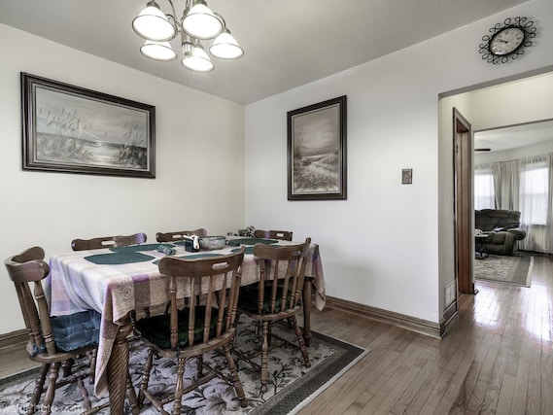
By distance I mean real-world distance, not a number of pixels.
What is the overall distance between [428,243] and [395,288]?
22.0 inches

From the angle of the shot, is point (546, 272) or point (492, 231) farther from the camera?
point (492, 231)

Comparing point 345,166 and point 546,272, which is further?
point 546,272

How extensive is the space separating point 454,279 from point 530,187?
19.3 ft

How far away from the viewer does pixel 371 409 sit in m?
1.64

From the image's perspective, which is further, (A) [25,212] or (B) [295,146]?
(B) [295,146]

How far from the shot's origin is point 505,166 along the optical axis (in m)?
7.49

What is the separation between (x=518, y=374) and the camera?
6.46 ft

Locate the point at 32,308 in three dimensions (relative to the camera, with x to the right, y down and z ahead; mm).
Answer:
(-1159, 480, 1344)

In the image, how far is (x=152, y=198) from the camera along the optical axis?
10.6 ft

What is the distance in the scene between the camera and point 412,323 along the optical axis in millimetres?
2720

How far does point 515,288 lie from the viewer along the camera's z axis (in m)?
4.01

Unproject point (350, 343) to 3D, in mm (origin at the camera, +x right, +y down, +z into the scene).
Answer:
(623, 1149, 2434)

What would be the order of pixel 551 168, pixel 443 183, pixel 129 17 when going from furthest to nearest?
1. pixel 551 168
2. pixel 443 183
3. pixel 129 17

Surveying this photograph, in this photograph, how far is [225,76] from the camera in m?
3.28

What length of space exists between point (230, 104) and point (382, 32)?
2263 millimetres

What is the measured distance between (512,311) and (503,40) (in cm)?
269

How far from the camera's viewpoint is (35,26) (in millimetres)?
2342

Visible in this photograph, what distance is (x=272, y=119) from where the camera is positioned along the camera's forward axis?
3.97m

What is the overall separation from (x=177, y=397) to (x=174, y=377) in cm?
54

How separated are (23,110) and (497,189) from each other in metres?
9.51

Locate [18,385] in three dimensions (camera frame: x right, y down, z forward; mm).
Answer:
(-1662, 1147, 1825)

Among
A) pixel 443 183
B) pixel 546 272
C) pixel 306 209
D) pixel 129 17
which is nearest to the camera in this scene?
pixel 129 17
